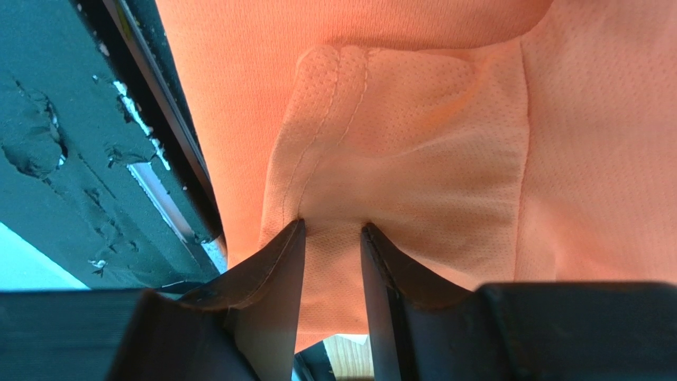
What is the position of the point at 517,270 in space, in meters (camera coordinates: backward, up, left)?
(-0.147, -0.035, -0.080)

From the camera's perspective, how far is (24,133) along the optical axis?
0.427 ft

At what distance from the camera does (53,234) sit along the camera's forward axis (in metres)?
0.185

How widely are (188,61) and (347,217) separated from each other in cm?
8.2

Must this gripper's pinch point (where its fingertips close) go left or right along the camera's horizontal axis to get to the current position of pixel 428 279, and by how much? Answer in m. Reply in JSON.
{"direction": "right", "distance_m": 0.024}

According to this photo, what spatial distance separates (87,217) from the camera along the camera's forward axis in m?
0.170

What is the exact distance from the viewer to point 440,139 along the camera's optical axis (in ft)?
0.370

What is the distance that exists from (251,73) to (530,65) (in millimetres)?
86

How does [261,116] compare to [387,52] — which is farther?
[261,116]

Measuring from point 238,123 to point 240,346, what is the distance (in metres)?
0.088

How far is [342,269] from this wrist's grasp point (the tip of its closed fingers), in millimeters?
22

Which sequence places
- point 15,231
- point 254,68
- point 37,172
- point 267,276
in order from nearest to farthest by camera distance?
point 267,276 < point 254,68 < point 37,172 < point 15,231

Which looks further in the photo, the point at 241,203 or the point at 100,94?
the point at 241,203

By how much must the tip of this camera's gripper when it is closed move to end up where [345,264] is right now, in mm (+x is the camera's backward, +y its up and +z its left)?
(-8, -17, -6)

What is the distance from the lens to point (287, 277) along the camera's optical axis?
0.088m

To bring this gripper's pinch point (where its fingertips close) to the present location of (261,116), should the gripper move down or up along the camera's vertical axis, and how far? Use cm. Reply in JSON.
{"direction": "up", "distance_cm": 4.3}

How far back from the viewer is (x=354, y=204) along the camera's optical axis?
5.47 inches

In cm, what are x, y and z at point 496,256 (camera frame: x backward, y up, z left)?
(-13.9, -2.8, -6.7)

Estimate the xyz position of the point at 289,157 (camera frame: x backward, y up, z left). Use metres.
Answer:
(-0.123, 0.011, 0.016)

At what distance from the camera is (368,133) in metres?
0.116

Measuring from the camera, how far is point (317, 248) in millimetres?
152

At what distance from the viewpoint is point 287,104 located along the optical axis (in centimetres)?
11.8

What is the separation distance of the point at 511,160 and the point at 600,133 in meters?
0.026

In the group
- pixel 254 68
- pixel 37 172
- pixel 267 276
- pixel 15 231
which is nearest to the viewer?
pixel 267 276

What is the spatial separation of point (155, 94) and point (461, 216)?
0.125m

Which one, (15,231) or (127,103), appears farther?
(15,231)
